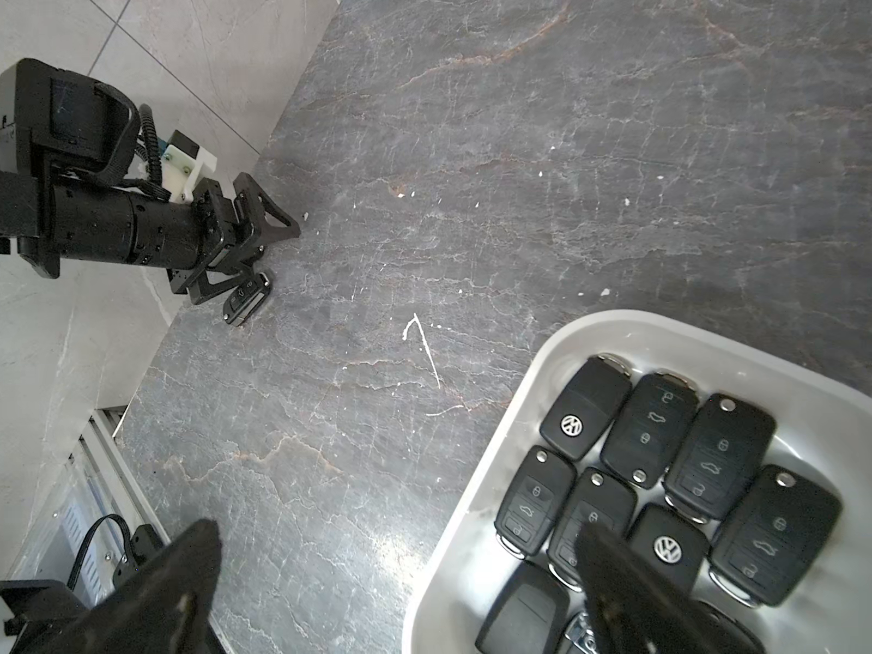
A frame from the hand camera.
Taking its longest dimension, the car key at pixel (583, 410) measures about 2.7 inches.
